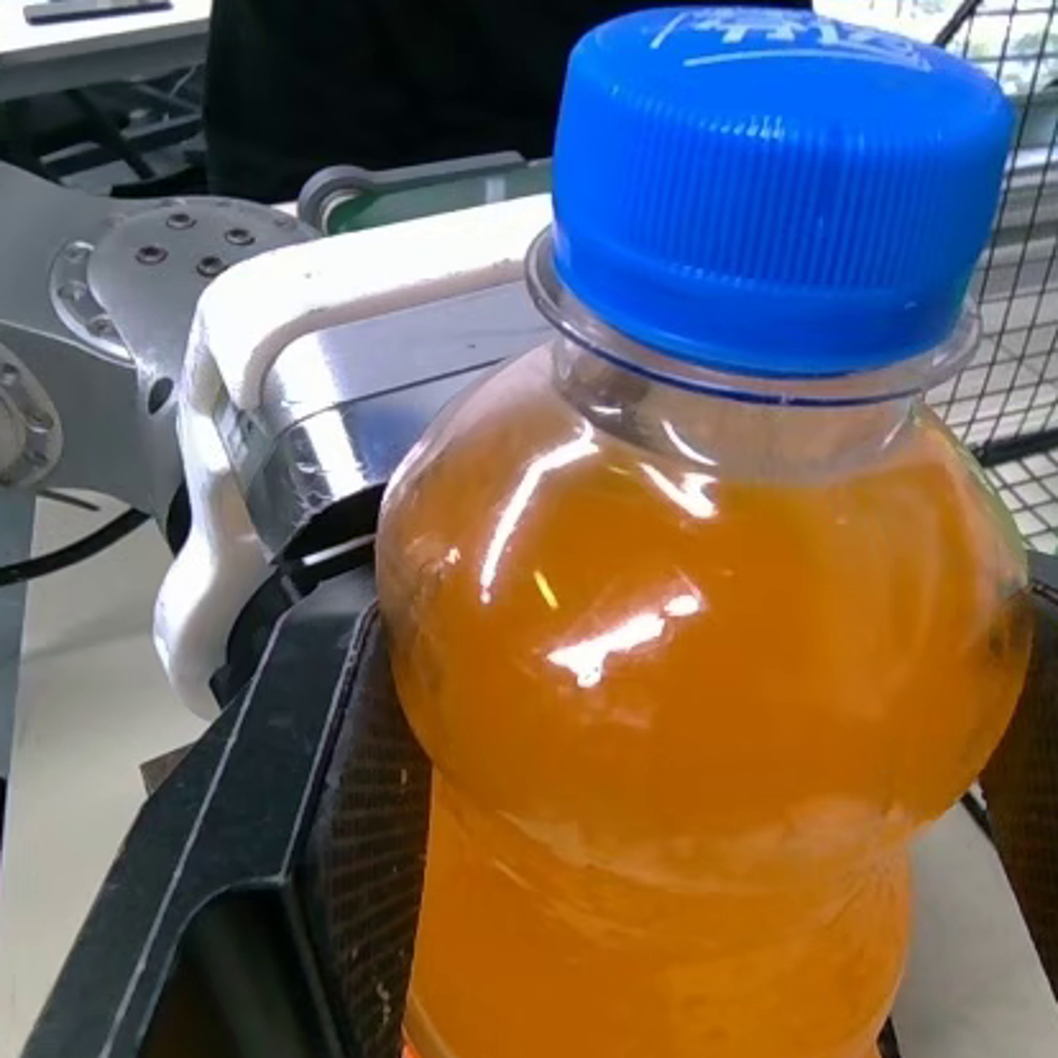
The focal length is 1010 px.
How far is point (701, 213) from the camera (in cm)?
5.7
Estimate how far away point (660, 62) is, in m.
0.06
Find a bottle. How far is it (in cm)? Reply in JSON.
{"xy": [693, 678], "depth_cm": 7.0}
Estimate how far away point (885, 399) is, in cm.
6.5
